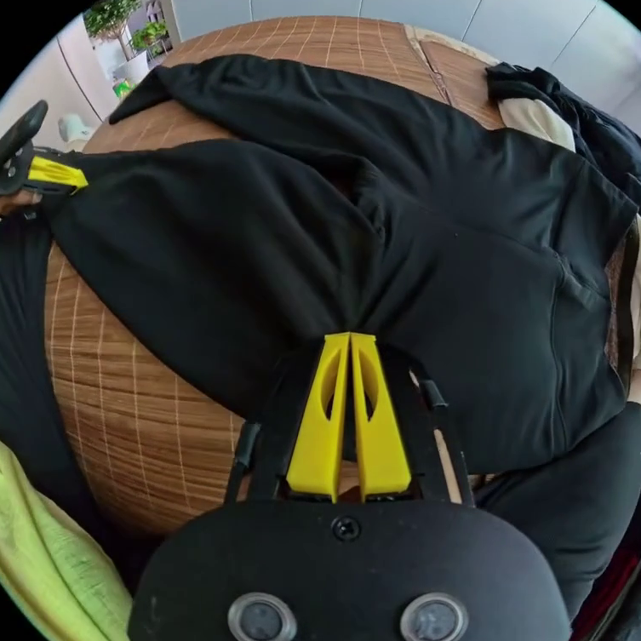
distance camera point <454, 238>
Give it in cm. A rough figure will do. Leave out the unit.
18
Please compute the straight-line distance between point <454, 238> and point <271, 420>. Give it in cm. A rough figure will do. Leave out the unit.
20
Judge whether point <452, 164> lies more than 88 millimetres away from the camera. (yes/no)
Yes
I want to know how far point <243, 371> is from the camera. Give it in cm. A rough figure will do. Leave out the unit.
17
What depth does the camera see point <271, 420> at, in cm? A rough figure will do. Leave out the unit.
8
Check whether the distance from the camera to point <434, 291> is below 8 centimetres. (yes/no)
No
